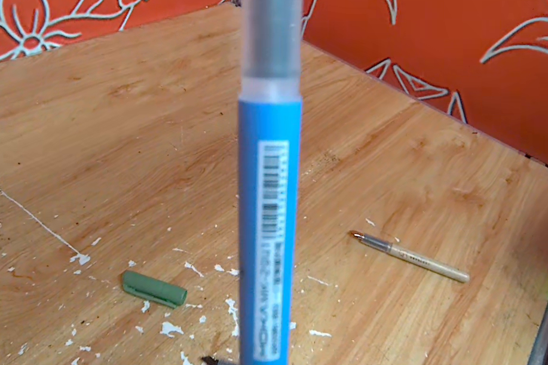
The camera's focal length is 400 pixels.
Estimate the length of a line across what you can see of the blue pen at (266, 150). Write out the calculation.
Actual size: about 1.1 cm
Opposite edges: (239, 150), (299, 150)
Apparent size = 299 - 239 = 60 px
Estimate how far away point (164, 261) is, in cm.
38.0
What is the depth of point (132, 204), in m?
0.426
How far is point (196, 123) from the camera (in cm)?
54.0
